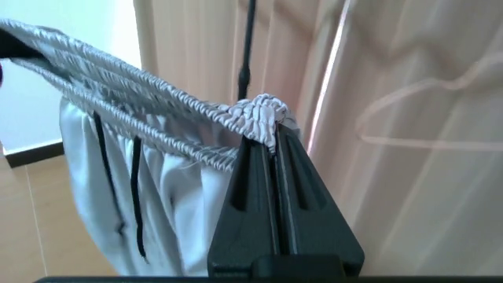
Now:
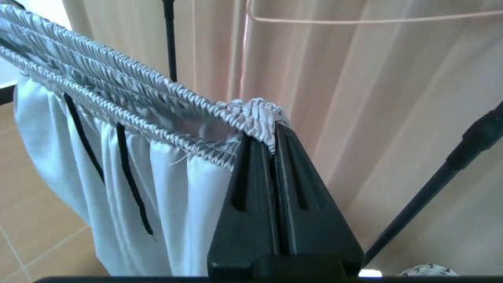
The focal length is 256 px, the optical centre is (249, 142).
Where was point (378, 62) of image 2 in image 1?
[472, 160]
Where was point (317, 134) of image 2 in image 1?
[386, 224]
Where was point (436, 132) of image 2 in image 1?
out of view
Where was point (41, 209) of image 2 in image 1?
[84, 258]
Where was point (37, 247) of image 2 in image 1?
out of view
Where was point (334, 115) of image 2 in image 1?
[409, 207]
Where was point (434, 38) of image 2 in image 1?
out of view
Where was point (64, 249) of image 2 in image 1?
out of view
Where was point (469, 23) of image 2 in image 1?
out of view
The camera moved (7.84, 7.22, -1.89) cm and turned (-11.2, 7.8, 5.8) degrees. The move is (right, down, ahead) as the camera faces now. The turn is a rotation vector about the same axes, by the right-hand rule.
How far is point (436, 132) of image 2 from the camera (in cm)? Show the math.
Same point in image 1: out of view, so can't triangulate
Depth by eye ≈ 58.8 cm
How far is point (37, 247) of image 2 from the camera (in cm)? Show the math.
Same point in image 1: out of view, so can't triangulate
Depth by eye ≈ 91.5 cm
